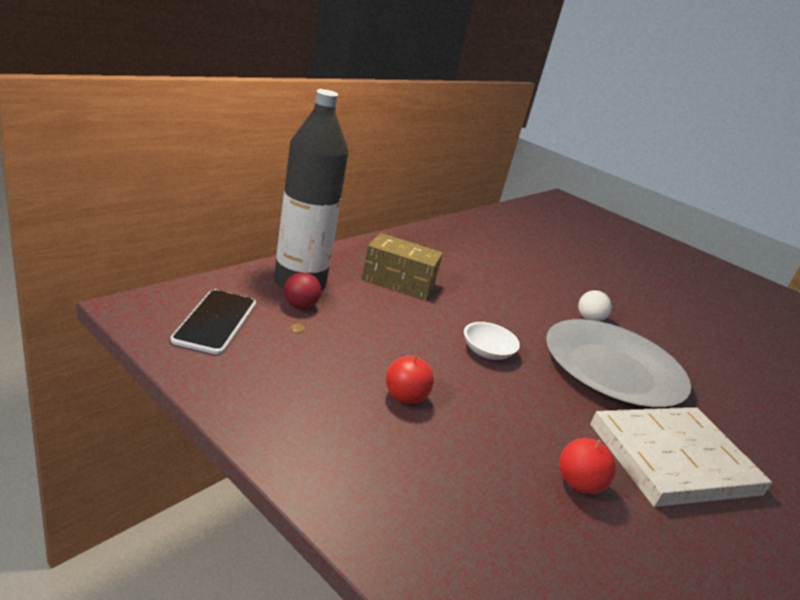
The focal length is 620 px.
> whats closer to the camera the spot at (75, 395) or the phone at (214, 322)
Answer in a sentence.
Checking the spot at (75, 395) against the phone at (214, 322), the one with less depth is the phone at (214, 322).
> Would the bowl at (491, 340) be more than 500mm from the camera in this shot? Yes or no?
Yes
> Tell which is farther away: the box at (678, 456) or the spot at (246, 193). Answer in a sentence.
Between the spot at (246, 193) and the box at (678, 456), the one that lies farther from the camera is the spot at (246, 193).
> By how much does the camera's distance to the spot at (432, 161) exceed its distance to the spot at (661, 433)? Answer in a sentence.
With the spot at (661, 433) set to zero depth, the spot at (432, 161) sits at 794mm.
> 2000mm: is the spot at (425, 259) farther than that from the camera? Yes or no?
No
> Could you tell me how far apart the phone at (214, 322) and the bowl at (491, 340) really are? Tell me briefly.
The phone at (214, 322) and the bowl at (491, 340) are 424mm apart.
> The box at (678, 456) is how far from the spot at (367, 353)? Answer in a sentence.
The actual distance between the spot at (367, 353) and the box at (678, 456) is close to 434mm.
> From the camera, how far is the spot at (468, 311)? Answer in a sentence.
The z-distance from the camera to the spot at (468, 311) is 1062mm.
